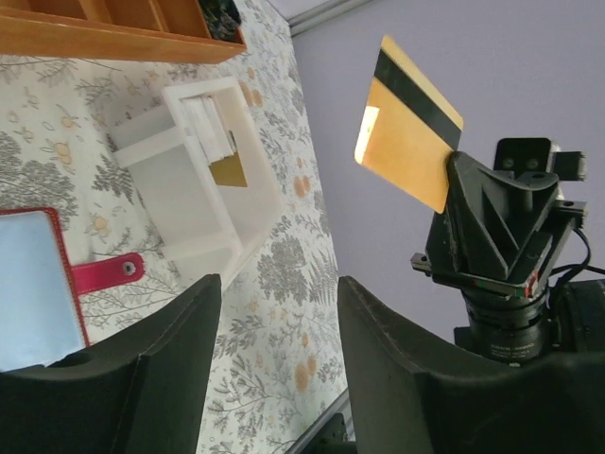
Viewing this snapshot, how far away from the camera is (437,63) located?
768 millimetres

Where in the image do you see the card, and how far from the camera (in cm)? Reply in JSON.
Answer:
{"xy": [408, 137], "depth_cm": 18.6}

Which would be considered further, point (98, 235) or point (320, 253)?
point (320, 253)

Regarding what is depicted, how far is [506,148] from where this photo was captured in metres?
0.342

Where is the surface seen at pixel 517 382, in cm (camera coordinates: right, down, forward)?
(2.2, 1.6, 4.1)

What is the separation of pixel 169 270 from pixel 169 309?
279 mm

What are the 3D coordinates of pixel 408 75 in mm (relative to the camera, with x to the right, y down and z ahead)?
(46, -67, 181)

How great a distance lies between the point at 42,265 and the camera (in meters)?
0.248

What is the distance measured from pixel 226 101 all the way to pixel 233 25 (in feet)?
0.448

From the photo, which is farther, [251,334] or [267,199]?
[251,334]

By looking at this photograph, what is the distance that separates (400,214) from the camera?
0.787m

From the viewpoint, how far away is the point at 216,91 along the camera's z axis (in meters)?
0.359

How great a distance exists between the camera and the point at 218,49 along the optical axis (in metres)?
0.454

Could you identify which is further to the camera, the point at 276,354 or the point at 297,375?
the point at 297,375

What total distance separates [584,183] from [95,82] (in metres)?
0.723

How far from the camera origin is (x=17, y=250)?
23.9 cm

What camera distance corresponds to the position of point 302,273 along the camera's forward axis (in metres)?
0.627

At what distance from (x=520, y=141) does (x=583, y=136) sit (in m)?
0.449
